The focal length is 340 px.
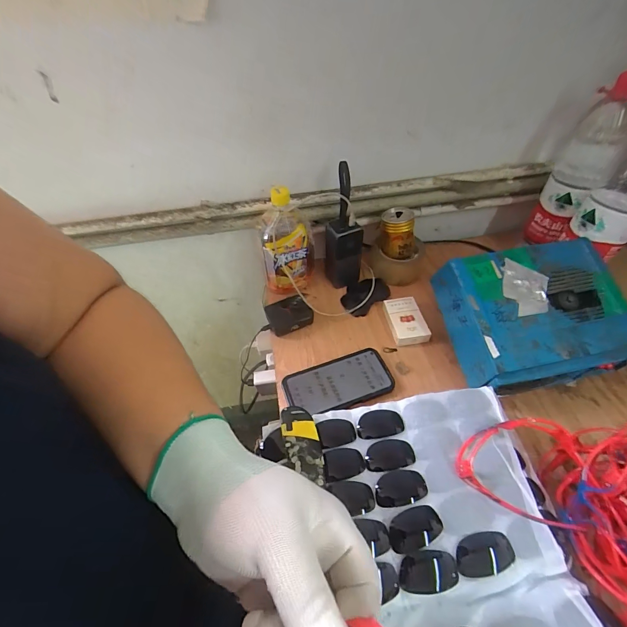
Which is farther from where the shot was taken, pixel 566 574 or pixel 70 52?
pixel 70 52

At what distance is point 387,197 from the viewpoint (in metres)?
0.665

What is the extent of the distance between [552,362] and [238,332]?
680mm

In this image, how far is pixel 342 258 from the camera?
63.0 centimetres

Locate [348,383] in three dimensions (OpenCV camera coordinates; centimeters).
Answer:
(5.4, 10.9, 53.5)

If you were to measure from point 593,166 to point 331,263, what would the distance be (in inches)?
20.10

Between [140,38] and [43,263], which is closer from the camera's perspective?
[43,263]

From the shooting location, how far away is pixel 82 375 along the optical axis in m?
0.243

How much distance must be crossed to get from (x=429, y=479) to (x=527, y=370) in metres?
0.205

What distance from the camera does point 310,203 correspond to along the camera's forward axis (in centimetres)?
63.0

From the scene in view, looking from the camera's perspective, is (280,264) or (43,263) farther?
(280,264)

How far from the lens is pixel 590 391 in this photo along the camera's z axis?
525 millimetres

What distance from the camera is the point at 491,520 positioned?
34.3cm

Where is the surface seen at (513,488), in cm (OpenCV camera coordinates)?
(21.0, 18.4, 36.1)

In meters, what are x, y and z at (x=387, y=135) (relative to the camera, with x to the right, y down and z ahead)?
(0.134, -0.322, 0.622)

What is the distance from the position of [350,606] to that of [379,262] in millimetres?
558

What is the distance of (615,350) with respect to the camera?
1.526 feet

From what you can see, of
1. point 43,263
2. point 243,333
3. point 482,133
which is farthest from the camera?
point 243,333

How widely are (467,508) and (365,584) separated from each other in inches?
8.83

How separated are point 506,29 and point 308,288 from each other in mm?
460

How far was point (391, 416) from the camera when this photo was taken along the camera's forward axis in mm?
420

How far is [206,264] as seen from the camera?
2.358ft

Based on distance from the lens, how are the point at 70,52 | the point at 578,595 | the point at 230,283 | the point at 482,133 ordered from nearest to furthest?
the point at 578,595 → the point at 70,52 → the point at 482,133 → the point at 230,283
